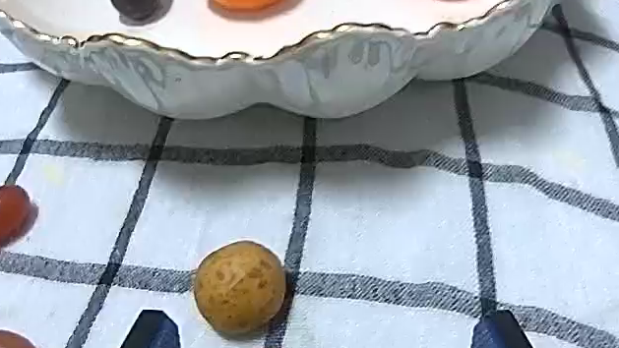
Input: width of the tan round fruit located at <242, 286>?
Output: 1.0 inches
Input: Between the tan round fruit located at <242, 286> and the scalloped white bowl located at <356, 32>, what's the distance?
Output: 2.9 inches
